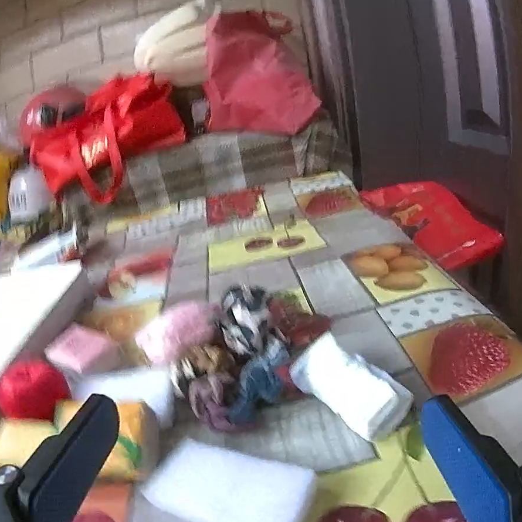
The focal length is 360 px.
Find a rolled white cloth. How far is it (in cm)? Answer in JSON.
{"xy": [351, 389], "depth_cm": 21.9}
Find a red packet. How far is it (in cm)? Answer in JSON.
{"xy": [436, 221], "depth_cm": 69.3}
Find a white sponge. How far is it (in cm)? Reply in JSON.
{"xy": [236, 494], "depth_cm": 17.4}
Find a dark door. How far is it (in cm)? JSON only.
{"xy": [480, 72], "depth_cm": 50.9}
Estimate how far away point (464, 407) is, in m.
0.215
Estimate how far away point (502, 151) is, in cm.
52.8
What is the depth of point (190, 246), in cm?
54.8
